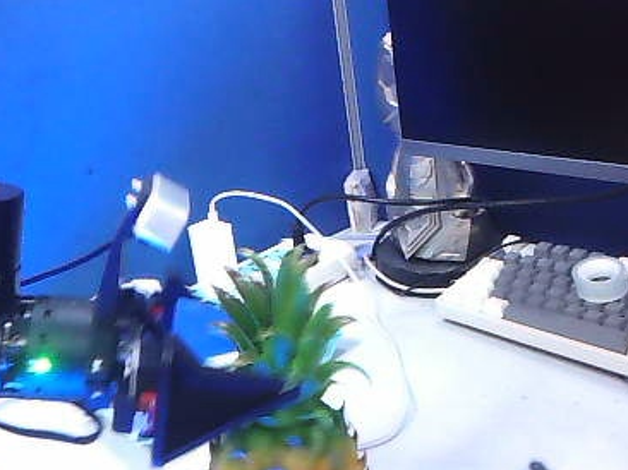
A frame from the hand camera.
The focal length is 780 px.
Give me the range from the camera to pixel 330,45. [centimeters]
103.8 centimeters
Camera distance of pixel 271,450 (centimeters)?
45.6 centimeters
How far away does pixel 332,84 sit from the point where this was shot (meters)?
1.055 meters
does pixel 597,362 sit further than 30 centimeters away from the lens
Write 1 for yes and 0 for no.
1
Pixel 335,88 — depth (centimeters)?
106.2 centimeters
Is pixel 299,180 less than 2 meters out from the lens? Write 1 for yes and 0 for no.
1
